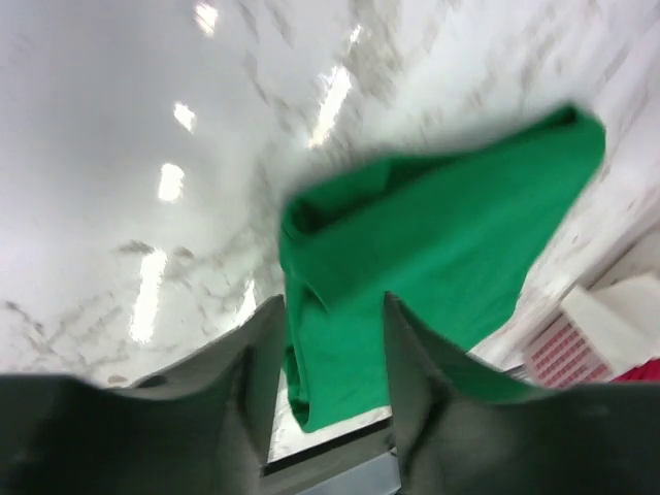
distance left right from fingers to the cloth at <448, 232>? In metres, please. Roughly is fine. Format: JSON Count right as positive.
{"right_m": 0.05}

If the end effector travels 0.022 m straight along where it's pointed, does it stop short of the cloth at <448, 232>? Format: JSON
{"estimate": true}

